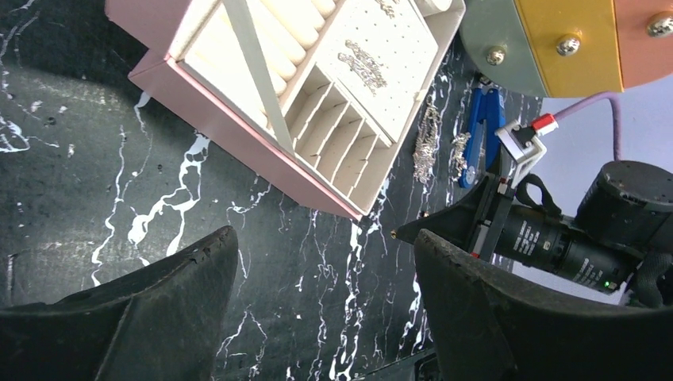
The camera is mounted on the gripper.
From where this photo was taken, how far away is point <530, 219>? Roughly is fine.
33cm
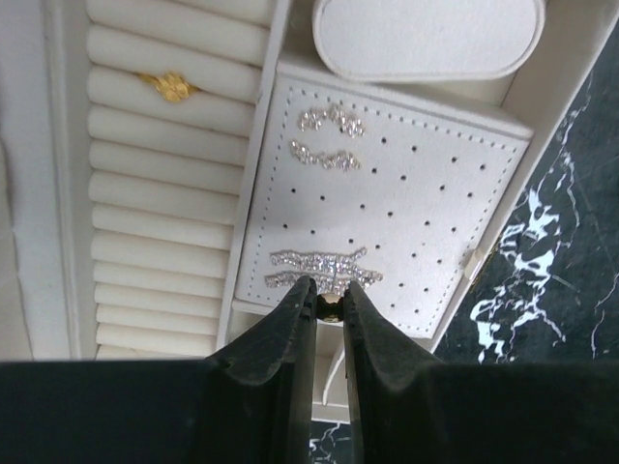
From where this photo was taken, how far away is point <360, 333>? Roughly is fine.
9cm
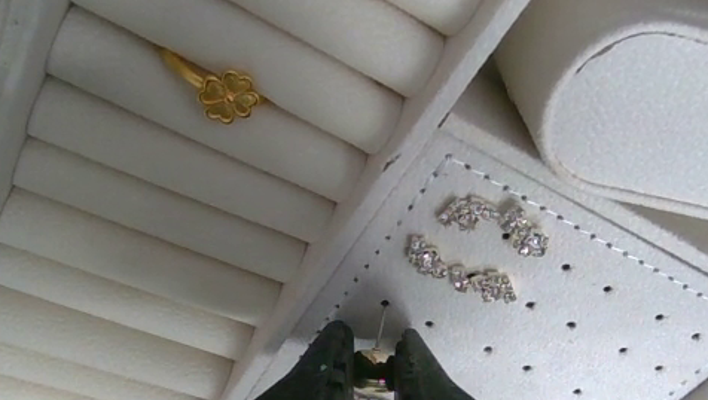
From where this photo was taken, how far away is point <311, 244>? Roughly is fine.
14cm
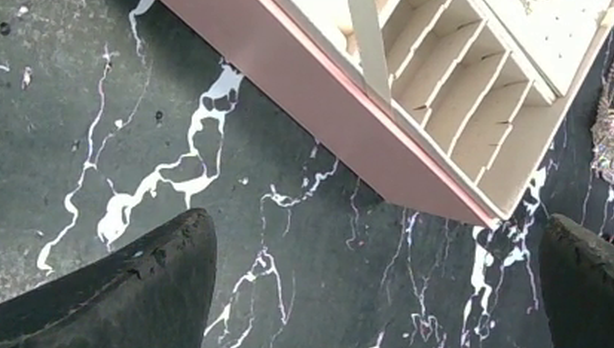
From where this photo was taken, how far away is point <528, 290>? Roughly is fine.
42cm
